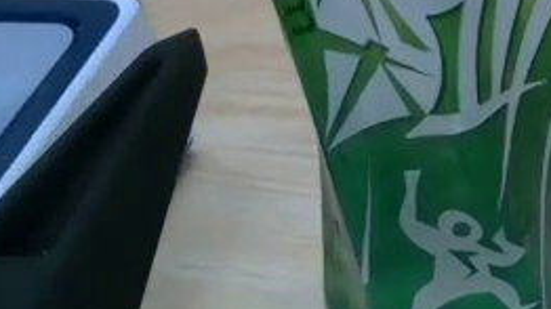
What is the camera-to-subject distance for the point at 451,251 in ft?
0.43

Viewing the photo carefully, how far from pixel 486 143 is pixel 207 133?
0.20 meters

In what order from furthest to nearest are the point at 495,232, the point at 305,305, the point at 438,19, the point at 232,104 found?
the point at 232,104
the point at 305,305
the point at 495,232
the point at 438,19

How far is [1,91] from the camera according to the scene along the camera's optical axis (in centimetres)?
22.9

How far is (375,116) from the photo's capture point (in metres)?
0.11

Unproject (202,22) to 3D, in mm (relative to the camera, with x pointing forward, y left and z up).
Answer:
(366, 36, 69)

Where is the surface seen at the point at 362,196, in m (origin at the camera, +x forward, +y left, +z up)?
(0.128, -0.016, -0.008)

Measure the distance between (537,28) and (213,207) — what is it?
0.18 metres

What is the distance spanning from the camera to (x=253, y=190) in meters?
0.27

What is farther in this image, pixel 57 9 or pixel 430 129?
pixel 57 9

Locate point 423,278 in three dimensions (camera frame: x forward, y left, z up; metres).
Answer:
(0.138, -0.030, -0.025)

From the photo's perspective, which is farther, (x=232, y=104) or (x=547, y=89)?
(x=232, y=104)

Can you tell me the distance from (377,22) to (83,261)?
1.92 inches

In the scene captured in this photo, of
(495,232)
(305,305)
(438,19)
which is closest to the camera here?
(438,19)

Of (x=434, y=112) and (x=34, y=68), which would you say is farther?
(x=34, y=68)

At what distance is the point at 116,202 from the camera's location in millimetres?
96

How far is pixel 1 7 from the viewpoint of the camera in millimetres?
260

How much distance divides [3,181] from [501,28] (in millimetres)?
148

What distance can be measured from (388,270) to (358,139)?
1.37 inches

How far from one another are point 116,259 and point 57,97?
136mm

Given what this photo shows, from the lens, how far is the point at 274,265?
238 millimetres

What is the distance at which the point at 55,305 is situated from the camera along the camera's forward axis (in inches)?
3.18

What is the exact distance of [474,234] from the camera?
128 millimetres
